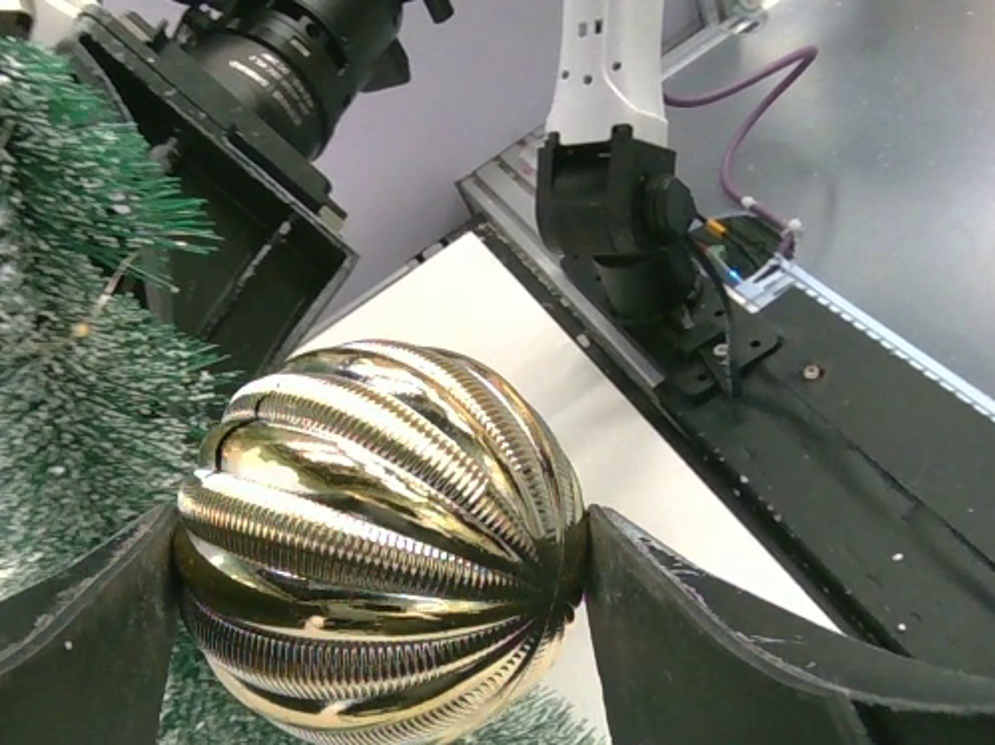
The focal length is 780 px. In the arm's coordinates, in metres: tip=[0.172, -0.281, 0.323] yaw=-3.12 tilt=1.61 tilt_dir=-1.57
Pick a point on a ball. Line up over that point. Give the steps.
Ball: pixel (383, 534)
Going straight down, the gripper lands at: (387, 524)
Offset right in the picture ≈ 0.010 m
Offset up in the picture ≈ -0.017 m
Picture right, in the arm's axes = (cos(yaw), sin(yaw)) = (cos(-3.12), sin(-3.12)) = (-1.000, -0.022)
Picture up, in the arm's axes = (-sin(yaw), cos(yaw)) = (0.022, -1.000)
Move = offset right · picture right + offset up · picture up = 0.010 · (-1.000, -0.022) + (-0.017) · (0.022, -1.000) = (-0.010, 0.017) m
Goal = tip + move = (0.172, -0.281) + (-0.010, 0.017) = (0.162, -0.264) m
Length of the move = √((-0.010)² + 0.017²) = 0.01972 m
Lined up to begin with (within 0.02 m)? 0.01972 < 0.02, so yes
